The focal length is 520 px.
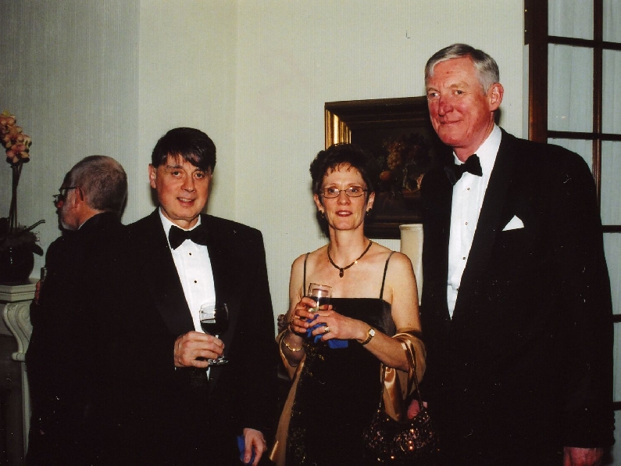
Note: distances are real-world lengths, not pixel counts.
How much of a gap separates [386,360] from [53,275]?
1.40 metres

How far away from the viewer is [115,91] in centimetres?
312

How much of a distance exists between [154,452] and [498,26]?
286 cm

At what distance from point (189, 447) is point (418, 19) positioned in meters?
2.76

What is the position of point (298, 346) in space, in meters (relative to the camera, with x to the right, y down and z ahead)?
(-0.05, 0.46, 2.08)

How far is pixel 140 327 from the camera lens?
1.85 metres

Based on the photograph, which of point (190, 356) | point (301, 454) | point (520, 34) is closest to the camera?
point (190, 356)

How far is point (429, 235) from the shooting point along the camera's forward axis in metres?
2.01

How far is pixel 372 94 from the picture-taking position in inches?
133

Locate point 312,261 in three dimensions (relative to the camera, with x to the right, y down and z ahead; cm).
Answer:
(1, 12, 225)

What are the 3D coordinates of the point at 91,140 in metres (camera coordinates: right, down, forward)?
(-1.35, -0.57, 3.22)

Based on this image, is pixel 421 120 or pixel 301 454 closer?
pixel 301 454

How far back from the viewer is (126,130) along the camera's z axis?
10.1 feet

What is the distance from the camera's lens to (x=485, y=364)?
1727mm

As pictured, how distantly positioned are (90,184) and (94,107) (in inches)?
32.1

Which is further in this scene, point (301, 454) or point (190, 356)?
point (301, 454)

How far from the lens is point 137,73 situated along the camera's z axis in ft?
9.97

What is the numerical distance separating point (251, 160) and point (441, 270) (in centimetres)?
221

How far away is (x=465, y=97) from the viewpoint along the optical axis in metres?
1.82

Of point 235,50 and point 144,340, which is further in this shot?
point 235,50

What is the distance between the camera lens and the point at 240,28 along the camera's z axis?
3.76 meters

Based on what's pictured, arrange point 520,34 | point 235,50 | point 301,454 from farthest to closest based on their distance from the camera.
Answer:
point 235,50 > point 520,34 > point 301,454

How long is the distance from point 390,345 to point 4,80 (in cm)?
338
